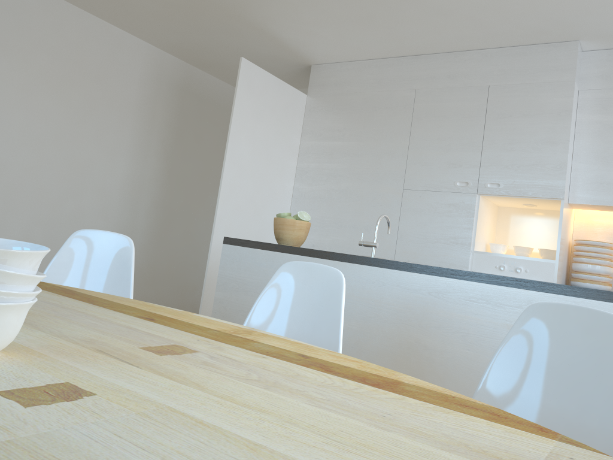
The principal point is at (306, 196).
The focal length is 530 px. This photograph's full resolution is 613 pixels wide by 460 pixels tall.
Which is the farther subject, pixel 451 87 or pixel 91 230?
pixel 451 87

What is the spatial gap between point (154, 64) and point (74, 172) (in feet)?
4.45

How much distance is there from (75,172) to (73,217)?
0.39 m

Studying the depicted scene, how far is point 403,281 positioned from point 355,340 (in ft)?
1.16

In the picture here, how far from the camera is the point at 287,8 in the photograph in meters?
3.96

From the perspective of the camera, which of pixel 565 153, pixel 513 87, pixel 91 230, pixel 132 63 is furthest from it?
pixel 132 63

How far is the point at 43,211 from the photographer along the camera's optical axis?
14.4 ft

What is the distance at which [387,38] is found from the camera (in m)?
4.23

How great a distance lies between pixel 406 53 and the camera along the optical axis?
4469mm

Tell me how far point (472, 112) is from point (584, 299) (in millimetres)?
2454

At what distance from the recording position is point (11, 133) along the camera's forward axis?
412 centimetres

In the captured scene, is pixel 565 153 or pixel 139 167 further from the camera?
pixel 139 167

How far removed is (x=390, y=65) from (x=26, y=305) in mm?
4226

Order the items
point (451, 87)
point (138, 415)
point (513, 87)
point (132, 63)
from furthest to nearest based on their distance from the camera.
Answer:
point (132, 63), point (451, 87), point (513, 87), point (138, 415)

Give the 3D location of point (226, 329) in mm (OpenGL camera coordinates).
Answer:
(-188, -313, -1245)

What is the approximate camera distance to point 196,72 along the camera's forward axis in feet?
18.6

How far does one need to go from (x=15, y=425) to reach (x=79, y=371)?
0.71 feet

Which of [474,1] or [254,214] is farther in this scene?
[254,214]

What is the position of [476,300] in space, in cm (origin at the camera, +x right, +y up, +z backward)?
(69, -42, -214)

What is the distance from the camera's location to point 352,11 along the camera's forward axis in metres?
3.86

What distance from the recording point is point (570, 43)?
3.82m

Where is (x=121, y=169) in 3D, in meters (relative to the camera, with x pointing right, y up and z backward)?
(-1.74, 0.25, -4.98)

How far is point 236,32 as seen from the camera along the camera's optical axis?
456cm
